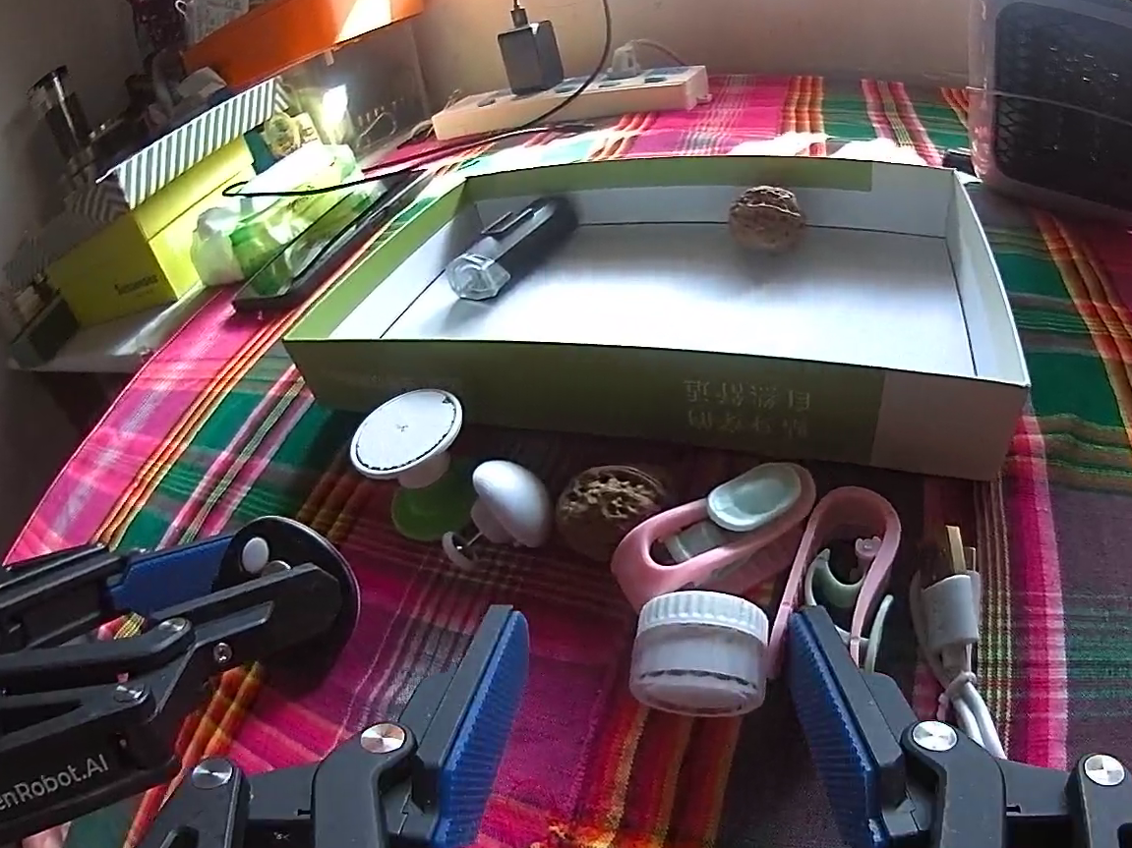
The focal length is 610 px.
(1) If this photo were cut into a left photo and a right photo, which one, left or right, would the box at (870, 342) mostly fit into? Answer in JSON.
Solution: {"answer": "right"}
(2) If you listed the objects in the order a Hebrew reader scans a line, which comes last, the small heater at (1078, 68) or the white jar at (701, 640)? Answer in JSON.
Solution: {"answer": "the white jar"}
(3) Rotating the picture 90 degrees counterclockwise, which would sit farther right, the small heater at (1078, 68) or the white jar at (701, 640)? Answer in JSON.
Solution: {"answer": "the white jar"}
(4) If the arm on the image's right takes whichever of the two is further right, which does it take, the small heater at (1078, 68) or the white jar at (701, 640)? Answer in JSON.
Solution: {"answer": "the small heater"}
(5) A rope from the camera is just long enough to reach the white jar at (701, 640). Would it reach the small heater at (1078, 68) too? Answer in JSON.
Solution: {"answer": "no"}
